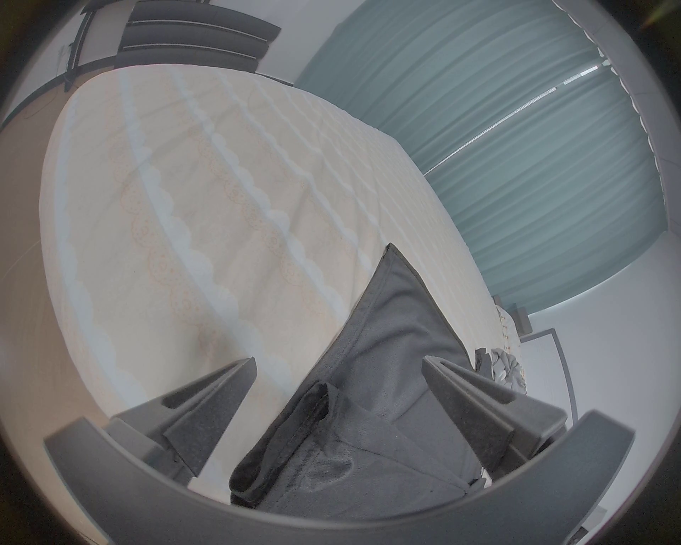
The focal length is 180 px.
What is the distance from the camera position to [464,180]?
118.2 centimetres

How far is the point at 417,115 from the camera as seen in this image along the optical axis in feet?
3.607

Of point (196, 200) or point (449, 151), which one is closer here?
point (196, 200)

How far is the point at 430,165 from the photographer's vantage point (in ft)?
4.120

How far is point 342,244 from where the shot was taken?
0.656 feet

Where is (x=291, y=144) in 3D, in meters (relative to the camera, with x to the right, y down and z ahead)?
(-0.067, -0.179, 0.220)

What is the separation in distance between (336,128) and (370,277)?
39.6 cm

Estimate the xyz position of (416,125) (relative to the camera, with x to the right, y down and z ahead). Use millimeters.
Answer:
(604, -1167, 1141)

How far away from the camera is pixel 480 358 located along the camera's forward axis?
1.237 ft

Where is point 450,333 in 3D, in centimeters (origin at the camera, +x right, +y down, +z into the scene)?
(20.6, 11.3, 30.1)

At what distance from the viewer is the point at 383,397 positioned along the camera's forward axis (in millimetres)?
150

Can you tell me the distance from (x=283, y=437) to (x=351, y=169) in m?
0.373

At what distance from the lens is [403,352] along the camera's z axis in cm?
19.3

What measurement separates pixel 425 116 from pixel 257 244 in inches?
66.29

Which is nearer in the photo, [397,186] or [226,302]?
[226,302]

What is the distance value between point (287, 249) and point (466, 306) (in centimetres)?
54.1

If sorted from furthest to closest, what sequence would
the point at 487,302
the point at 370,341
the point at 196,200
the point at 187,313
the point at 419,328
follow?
the point at 487,302 > the point at 419,328 > the point at 370,341 > the point at 196,200 > the point at 187,313

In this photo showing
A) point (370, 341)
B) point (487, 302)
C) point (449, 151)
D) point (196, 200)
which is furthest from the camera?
point (449, 151)

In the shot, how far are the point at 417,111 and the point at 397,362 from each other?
5.653 feet

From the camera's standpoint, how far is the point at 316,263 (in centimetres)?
16.6

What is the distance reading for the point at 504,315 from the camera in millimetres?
1134

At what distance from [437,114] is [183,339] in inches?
69.71
